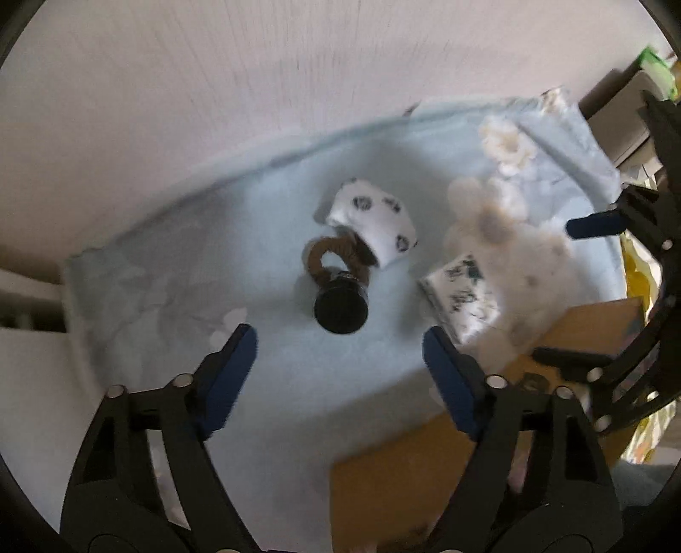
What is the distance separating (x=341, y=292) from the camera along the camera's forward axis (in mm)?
155

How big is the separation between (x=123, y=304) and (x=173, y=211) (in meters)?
0.10

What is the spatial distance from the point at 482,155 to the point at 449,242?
12.2 cm

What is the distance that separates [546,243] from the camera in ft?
0.66

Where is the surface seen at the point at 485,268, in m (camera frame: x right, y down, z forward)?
(0.125, -0.012, 0.197)

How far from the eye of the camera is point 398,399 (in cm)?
17.5

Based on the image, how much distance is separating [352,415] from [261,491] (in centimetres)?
10.8

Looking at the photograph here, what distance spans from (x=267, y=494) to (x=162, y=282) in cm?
20.3

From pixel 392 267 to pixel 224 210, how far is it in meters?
0.15

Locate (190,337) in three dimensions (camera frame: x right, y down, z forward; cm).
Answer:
(-11.8, 4.5, 18.3)

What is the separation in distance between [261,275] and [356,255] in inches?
2.88

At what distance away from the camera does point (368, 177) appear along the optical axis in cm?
21.4

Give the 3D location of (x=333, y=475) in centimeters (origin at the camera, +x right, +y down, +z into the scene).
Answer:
(-0.4, 14.4, 15.7)

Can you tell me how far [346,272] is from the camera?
0.19 meters

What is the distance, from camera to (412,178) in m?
0.21

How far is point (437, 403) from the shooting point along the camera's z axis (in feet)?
0.57

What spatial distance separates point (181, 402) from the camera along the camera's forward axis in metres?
0.06

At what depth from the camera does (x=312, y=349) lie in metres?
0.18
